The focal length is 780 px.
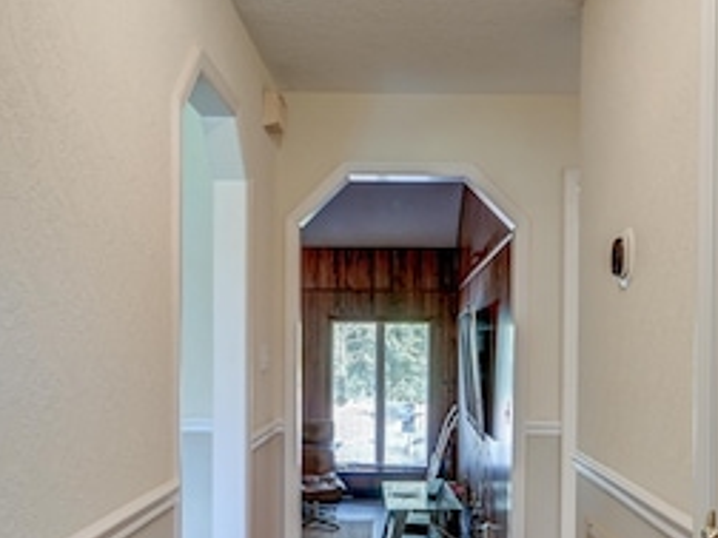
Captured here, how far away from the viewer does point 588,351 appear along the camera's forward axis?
264 cm

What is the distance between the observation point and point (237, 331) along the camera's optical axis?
316cm

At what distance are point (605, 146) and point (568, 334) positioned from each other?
1.49 m

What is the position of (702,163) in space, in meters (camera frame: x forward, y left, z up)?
(1.60, -0.71, 0.21)

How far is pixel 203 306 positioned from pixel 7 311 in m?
2.60

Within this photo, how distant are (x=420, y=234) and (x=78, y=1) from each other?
6.55 meters

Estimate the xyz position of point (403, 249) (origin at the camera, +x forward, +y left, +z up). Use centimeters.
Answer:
(834, -49, 18)

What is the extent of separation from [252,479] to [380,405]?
5239 mm

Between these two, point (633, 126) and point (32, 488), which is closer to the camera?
point (32, 488)

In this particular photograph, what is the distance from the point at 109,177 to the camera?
1726 mm

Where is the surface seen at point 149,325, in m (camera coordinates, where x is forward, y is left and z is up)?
(1.96, 0.51, -0.15)

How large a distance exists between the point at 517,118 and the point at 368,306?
15.1 ft

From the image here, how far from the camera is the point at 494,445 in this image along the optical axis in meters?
4.34

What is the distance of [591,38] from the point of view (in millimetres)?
2748

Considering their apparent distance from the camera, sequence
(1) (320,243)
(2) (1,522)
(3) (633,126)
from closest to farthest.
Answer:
(2) (1,522) < (3) (633,126) < (1) (320,243)

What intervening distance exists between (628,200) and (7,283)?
5.32ft

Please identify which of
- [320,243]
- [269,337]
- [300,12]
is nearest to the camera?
[300,12]

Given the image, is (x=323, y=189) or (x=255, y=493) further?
(x=323, y=189)

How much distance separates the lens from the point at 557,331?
3.77 m

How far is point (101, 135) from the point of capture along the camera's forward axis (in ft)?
5.51

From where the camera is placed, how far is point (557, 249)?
3.81 metres

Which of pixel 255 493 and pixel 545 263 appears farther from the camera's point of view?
pixel 545 263

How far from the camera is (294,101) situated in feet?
12.9
